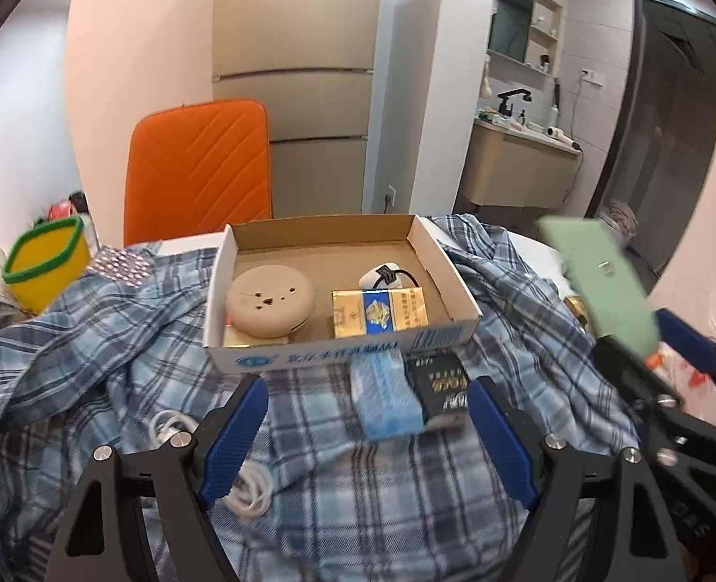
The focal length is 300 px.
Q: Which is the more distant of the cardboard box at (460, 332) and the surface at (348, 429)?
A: The cardboard box at (460, 332).
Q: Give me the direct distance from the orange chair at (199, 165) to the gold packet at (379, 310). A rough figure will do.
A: 0.49 metres.
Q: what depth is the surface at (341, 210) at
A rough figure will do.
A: 1.13 metres.
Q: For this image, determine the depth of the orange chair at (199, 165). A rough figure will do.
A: 0.51 metres.
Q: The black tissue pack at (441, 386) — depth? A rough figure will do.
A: 0.22 metres.
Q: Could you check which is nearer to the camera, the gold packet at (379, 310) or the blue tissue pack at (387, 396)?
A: The blue tissue pack.
